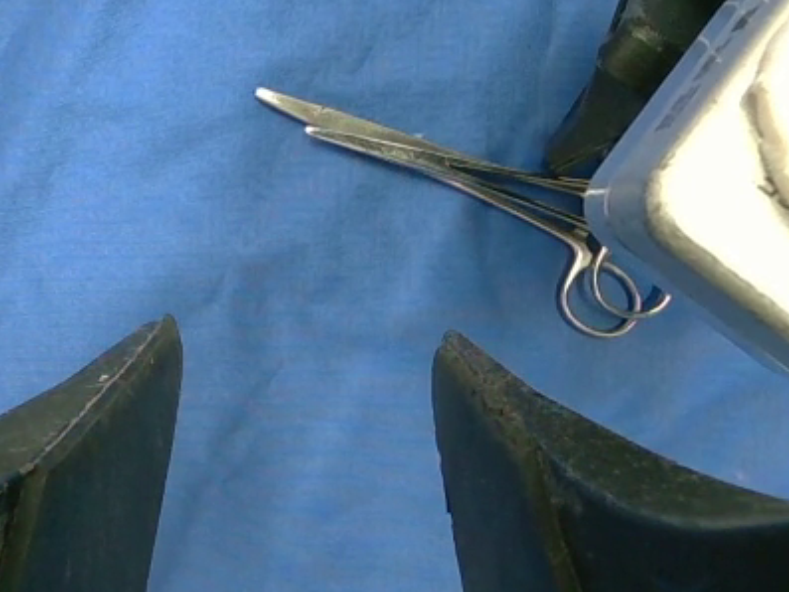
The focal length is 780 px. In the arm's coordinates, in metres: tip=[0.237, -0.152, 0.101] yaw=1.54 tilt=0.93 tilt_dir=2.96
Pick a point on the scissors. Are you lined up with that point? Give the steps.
Scissors: pixel (460, 171)
Going straight down, the gripper lands at: (249, 328)
Offset right in the image ≈ 0.065 m
Offset up in the image ≈ 0.049 m
Image right, in the arm's axes = (cos(yaw), sin(yaw)) = (cos(1.54), sin(1.54)) = (0.031, 1.000)
Image up, in the arm's axes = (-sin(yaw), cos(yaw)) = (-1.000, 0.031)
Move = offset right × image right + offset up × image up = 0.065 × (0.031, 1.000) + 0.049 × (-1.000, 0.031) = (-0.047, 0.067) m
Target = tip + move = (0.237, -0.152) + (-0.047, 0.067) = (0.190, -0.085) m
Distance to move = √((-0.047)² + 0.067²) = 0.082 m
Lined up (within 0.02 m)? 0.082 ≥ 0.02, so no
